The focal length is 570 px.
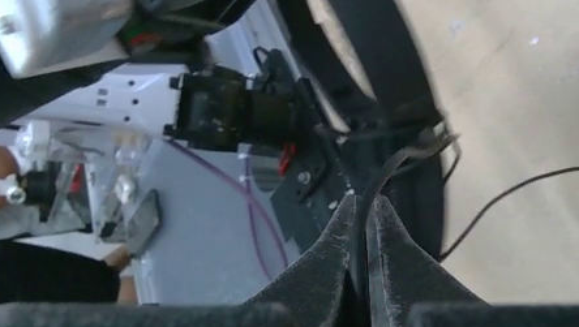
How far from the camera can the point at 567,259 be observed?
0.370 m

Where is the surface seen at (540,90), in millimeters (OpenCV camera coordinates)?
(186, -54, 397)

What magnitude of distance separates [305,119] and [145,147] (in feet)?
1.738

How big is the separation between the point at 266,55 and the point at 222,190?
20.8cm

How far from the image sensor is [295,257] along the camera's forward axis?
0.653m

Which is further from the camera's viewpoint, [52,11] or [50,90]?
[50,90]

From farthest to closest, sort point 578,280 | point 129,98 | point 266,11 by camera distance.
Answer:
point 266,11 > point 129,98 > point 578,280

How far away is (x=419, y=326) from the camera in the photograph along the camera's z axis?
0.113ft

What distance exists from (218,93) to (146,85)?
0.221 feet

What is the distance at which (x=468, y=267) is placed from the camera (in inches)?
17.50

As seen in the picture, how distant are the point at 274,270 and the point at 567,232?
38.4 centimetres

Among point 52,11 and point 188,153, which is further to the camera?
point 188,153

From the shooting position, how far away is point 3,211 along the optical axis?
180.1cm

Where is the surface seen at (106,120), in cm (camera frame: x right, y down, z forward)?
(-16.8, -4.1, 55.7)

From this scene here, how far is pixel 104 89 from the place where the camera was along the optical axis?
1.815 ft

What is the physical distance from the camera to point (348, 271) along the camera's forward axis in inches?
3.60

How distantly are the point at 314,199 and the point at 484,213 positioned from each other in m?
0.227

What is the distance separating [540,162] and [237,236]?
459mm

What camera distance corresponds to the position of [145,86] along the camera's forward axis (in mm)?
561

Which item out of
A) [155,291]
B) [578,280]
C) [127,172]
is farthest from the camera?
[127,172]

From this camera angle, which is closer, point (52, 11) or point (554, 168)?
point (52, 11)

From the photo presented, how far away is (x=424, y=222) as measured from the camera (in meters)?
0.246

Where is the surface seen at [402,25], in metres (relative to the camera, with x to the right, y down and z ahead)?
(0.044, -0.053, 0.213)
